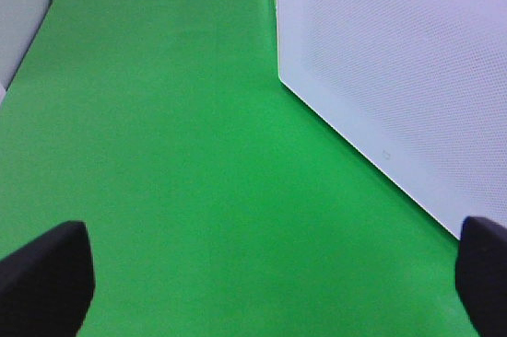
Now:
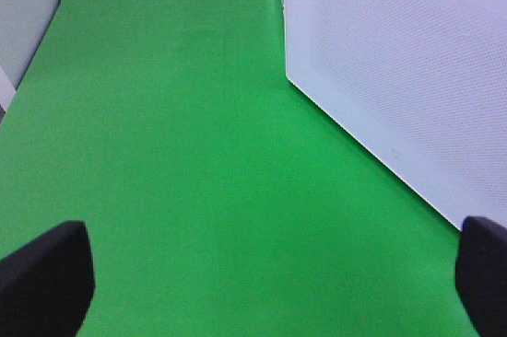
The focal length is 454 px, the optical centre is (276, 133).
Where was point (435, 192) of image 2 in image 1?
[427, 195]
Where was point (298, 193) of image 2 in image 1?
[291, 195]
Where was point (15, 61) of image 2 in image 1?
[5, 61]
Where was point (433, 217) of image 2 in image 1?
[425, 219]
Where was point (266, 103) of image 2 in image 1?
[259, 105]
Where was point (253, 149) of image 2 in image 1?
[246, 151]
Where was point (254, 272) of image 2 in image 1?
[247, 274]
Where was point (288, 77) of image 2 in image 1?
[280, 79]
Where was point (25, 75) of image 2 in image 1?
[15, 75]
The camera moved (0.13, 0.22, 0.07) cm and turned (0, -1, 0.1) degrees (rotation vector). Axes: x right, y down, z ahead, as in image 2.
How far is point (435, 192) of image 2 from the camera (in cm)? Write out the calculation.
Same point in image 1: (427, 195)
Lens distortion: small
Without the rotation = (427, 195) rotated by (0, 1, -0.1) degrees = (436, 195)
Parallax in y = 195 - 192 = 3 px, too small to triangulate
Depth: about 41.9 cm
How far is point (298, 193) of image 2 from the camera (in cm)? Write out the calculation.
Same point in image 1: (291, 195)
Lens distortion: small
Without the rotation = (291, 195) rotated by (0, 1, -0.1) degrees = (299, 195)
Parallax in y = 195 - 193 = 2 px, too small to triangulate
Depth: about 45.9 cm
